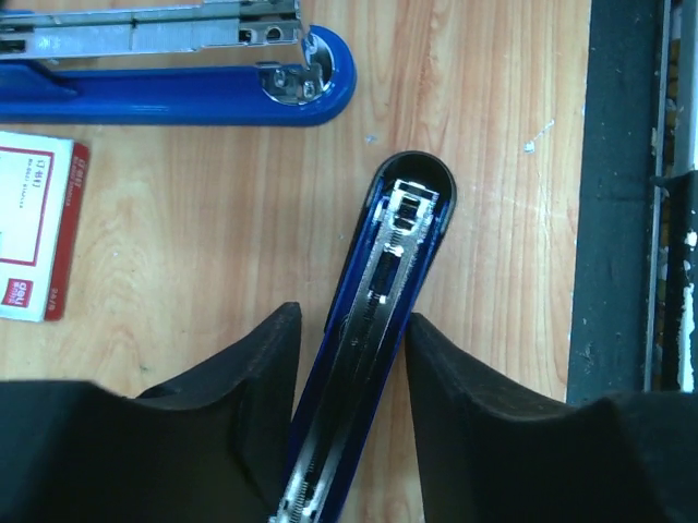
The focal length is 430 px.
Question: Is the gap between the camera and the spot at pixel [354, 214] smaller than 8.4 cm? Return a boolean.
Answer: false

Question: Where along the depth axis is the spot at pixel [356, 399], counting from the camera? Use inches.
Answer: Estimated at 5 in.

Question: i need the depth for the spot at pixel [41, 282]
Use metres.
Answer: 0.15 m from the camera.

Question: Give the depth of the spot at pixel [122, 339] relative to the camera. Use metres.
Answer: I'd say 0.16 m.

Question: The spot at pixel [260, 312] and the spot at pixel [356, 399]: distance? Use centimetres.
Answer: I get 5 cm.

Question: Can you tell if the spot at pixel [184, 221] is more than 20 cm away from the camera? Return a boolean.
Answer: false

